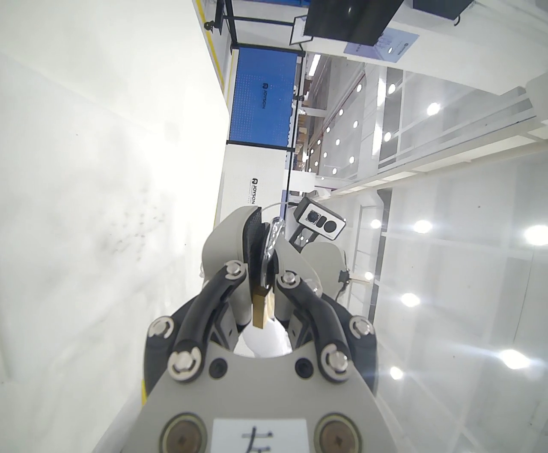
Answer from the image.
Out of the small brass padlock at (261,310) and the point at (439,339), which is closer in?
the small brass padlock at (261,310)

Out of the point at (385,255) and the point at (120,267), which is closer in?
the point at (120,267)

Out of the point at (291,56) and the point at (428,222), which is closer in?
the point at (291,56)

